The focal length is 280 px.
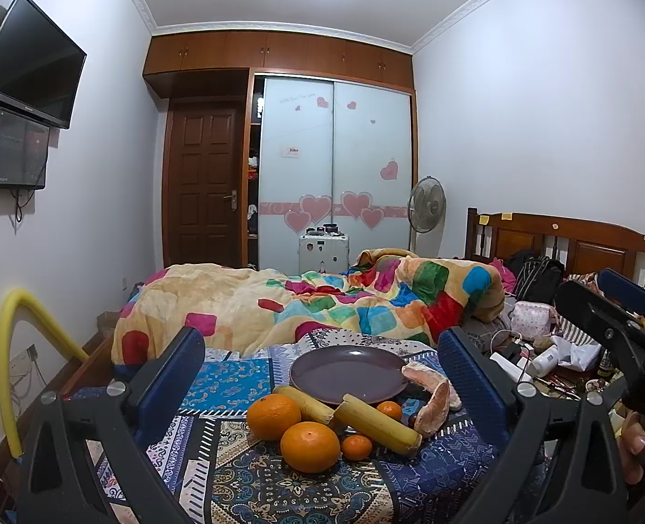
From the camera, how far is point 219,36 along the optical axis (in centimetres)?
178.4

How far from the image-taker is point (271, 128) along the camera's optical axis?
2142mm

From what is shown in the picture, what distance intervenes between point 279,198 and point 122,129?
1450 millimetres

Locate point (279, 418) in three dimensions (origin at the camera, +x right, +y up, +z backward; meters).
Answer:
(-0.049, -0.178, -0.283)

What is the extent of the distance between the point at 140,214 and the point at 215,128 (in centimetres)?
115.2

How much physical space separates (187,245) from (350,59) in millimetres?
2437

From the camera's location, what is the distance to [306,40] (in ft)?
6.467

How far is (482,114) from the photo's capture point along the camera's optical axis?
1.527 metres

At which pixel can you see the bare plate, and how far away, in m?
[346, 373], 0.453 m

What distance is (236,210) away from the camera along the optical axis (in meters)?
2.722

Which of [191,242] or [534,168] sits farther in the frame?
[191,242]

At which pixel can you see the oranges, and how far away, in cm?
[309, 446], 24.2 cm

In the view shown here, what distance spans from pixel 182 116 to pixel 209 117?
0.989 feet

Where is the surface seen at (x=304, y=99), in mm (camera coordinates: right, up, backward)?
(-156, 1392, -2138)

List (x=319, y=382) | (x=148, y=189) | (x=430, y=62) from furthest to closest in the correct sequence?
(x=148, y=189) > (x=430, y=62) > (x=319, y=382)

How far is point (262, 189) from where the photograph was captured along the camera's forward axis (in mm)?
2222

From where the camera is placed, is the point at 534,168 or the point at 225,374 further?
the point at 534,168

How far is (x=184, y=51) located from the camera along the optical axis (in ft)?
5.736

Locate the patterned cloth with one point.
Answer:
(274, 495)

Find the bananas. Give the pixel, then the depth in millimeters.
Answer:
(378, 423), 273 millimeters

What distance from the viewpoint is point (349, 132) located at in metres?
2.266
